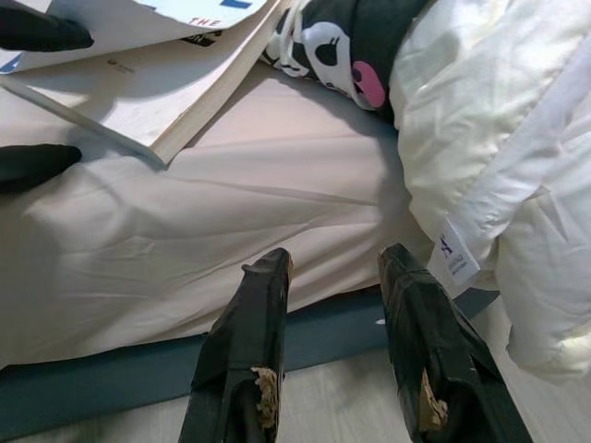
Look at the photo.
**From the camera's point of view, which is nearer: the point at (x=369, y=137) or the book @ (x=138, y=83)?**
The book @ (x=138, y=83) sits closer.

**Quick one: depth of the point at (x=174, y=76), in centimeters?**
24.8 centimeters or so.

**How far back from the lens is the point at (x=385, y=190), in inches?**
The depth is 11.9 inches.

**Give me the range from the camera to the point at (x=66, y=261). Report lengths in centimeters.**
Somewhere near 26.0 centimeters.

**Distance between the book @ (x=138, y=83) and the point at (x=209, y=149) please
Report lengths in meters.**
That's roughly 0.061 meters.

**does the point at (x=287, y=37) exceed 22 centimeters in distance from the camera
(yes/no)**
yes

